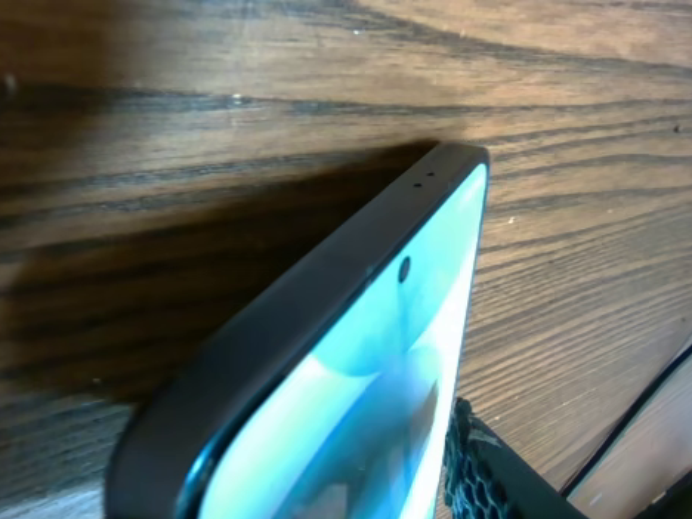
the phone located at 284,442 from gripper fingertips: 4.7 centimetres
